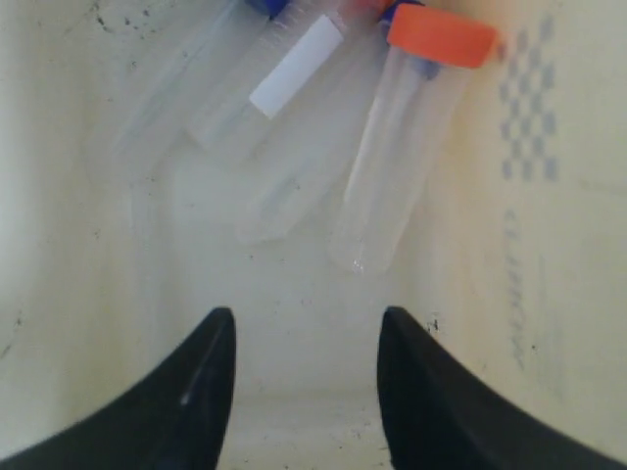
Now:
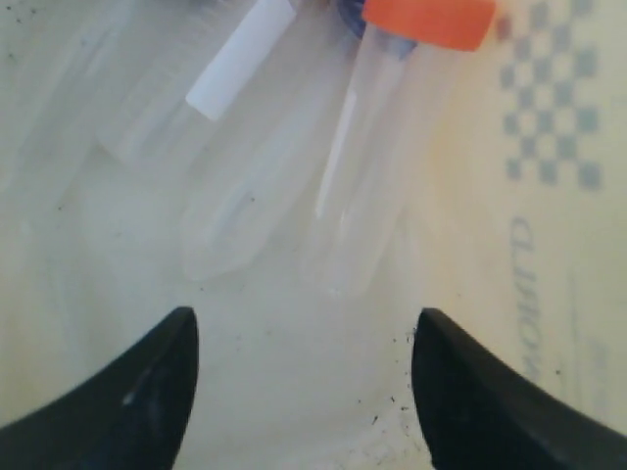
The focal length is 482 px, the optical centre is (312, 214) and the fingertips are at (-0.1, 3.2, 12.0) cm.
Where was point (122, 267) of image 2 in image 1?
[193, 232]
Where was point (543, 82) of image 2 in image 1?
[524, 94]
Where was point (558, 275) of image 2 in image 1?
[534, 258]
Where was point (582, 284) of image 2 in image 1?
[548, 264]
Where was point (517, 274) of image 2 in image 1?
[509, 261]
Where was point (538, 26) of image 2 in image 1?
[521, 50]
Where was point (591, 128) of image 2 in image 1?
[551, 130]
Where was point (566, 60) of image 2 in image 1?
[537, 75]
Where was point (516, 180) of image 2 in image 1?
[508, 178]
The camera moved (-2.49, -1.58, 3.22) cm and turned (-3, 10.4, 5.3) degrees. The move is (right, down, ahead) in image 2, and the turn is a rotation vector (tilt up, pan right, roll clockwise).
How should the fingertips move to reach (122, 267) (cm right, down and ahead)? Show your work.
In image 1: (193, 232)
Lens distortion: small
Without the rotation = (193, 232) rotated by (3, -10.4, -5.3) degrees = (96, 223)
Parallax in y = 223 - 267 = -44 px
Pixels from centre = 223 - 214 = 9 px
Depth = (focal length * move down - pixels from centre * move ahead) / parallax = (482 * (-1.58) - 9 * 3.22) / (-44) = (-761.56 - 28.98) / (-44) = -790.54 / (-44) = 18.0 cm
Right of the camera = (x - centre x) * depth / focal length = (122 - 312) * 18.0 / 482 = -7.1 cm
Down from the camera = (y - centre y) * depth / focal length = (267 - 214) * 18.0 / 482 = 2.0 cm
From the fingertips = (right, down, depth) - fingertips = (-7.1, 2.0, 18.0) - (-0.1, 3.2, 12.0) = (-7.0, -1.2, 6.0) cm
Between the fingers? no
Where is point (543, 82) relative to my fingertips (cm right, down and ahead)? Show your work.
In image 1: (524, 94)
Lens distortion: small
Without the rotation = (524, 94) rotated by (3, -10.4, -5.3) degrees = (416, 60)
Parallax in x = 416 - 543 = -127 px
Pixels from centre = 416 - 312 = 104 px
Depth = (focal length * move right - pixels from centre * move ahead) / parallax = (482 * (-2.49) - 104 * 3.22) / (-127) = (-1200.18 - 334.88) / (-127) = -1535.06 / (-127) = 12.1 cm
Right of the camera = (x - centre x) * depth / focal length = (543 - 312) * 12.1 / 482 = 5.8 cm
Down from the camera = (y - centre y) * depth / focal length = (82 - 214) * 12.1 / 482 = -3.3 cm
From the fingertips = (right, down, depth) - fingertips = (5.8, -3.3, 12.1) - (-0.1, 3.2, 12.0) = (5.9, -6.5, 0.1) cm
Between the fingers? no
